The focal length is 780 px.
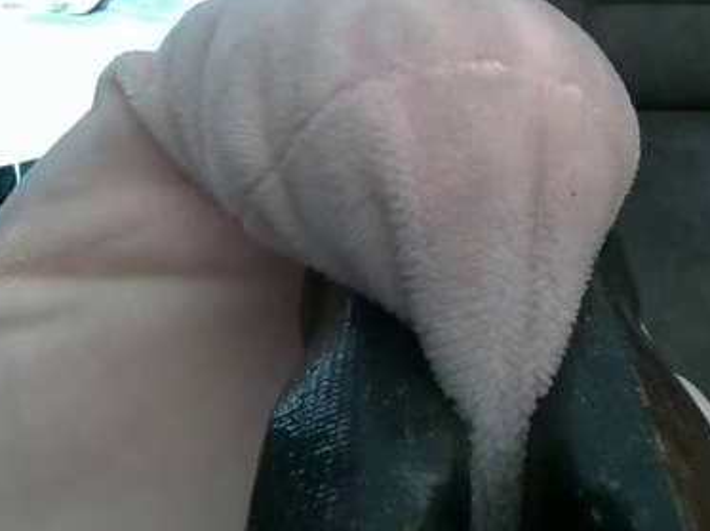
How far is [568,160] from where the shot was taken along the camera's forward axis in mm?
64

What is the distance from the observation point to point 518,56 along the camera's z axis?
0.219ft

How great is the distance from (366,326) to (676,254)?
0.63 meters

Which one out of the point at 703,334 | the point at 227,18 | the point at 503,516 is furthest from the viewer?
the point at 703,334

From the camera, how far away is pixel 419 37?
2.64 inches

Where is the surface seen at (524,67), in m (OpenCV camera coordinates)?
(0.015, -0.017, 0.066)

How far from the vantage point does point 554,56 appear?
0.226ft

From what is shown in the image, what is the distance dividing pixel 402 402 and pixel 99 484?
0.06 metres

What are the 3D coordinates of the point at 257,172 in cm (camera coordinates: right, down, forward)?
(-0.9, -0.9, 7.4)

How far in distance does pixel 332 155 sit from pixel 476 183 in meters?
0.01

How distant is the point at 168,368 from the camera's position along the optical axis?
10.7cm

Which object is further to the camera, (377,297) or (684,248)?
(684,248)

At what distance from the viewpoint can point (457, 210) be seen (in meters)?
0.06

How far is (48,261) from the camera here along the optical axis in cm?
11.0

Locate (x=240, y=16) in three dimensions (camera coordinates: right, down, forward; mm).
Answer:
(-13, -28, 85)

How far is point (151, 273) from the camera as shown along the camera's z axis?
10.9 cm

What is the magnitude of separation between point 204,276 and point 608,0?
0.81 m

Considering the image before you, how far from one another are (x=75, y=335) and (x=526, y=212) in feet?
0.23

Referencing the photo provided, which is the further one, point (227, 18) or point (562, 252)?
point (227, 18)

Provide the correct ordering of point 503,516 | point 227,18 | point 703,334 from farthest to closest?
point 703,334 → point 227,18 → point 503,516

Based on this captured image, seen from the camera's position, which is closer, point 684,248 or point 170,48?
point 170,48

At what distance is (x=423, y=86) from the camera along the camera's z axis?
0.06 m
